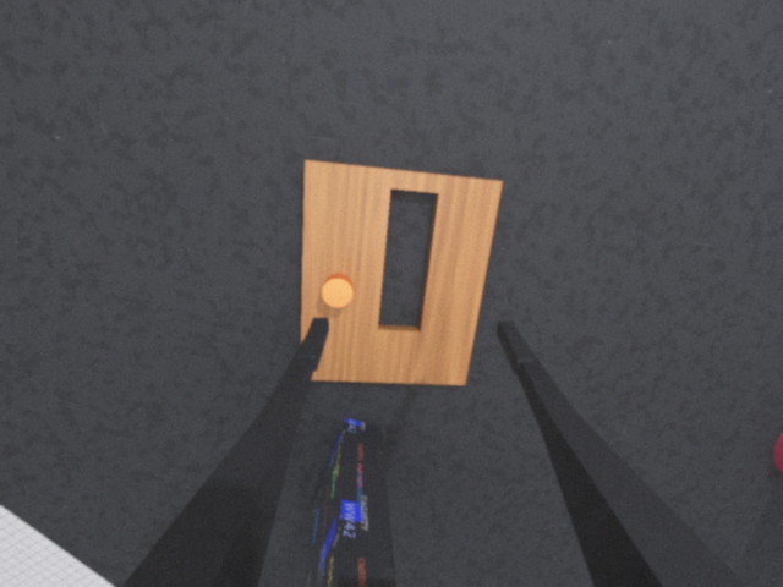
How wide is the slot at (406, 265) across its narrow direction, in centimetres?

3.2

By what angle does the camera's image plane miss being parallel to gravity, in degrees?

71

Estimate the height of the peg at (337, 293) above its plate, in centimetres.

1.4

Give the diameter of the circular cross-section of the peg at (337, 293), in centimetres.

2.0

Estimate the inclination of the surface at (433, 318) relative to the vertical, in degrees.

90

